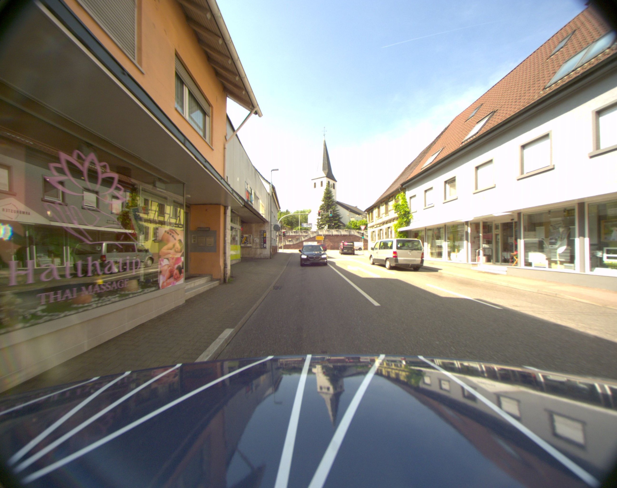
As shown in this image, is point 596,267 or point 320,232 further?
point 320,232

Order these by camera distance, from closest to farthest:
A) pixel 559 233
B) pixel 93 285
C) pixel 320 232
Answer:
pixel 93 285 < pixel 559 233 < pixel 320 232

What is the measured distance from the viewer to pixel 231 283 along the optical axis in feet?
27.5

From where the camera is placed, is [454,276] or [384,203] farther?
[384,203]

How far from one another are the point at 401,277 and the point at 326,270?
4.57m

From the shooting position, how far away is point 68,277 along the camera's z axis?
2.90m

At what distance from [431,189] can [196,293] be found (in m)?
16.3

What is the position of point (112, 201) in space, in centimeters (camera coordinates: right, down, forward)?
(-404, -91, 443)

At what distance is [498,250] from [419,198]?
7.07 meters

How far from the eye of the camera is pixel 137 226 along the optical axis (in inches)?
217

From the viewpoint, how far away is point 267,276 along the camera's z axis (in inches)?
416

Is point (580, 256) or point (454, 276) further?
point (454, 276)

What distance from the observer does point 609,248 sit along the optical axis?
7232 mm

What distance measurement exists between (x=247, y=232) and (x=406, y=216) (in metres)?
13.9

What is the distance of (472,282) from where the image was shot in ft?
31.6

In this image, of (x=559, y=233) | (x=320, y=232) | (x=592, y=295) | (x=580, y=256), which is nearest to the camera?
(x=592, y=295)

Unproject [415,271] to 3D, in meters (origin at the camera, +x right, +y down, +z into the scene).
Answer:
(5.78, 1.35, 11.89)

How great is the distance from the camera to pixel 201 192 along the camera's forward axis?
24.0 feet

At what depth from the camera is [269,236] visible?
756 inches

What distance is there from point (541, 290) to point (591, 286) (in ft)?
3.98

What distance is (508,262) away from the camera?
11585mm

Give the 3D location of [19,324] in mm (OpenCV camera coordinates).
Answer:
(-2960, 796, 2209)

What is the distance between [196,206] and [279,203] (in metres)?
20.7
